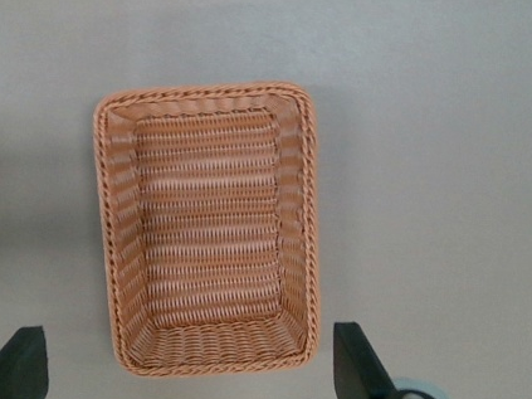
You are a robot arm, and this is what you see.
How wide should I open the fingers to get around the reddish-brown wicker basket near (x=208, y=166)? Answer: around 0.244 m
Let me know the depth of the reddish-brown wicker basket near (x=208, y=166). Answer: around 0.602 m
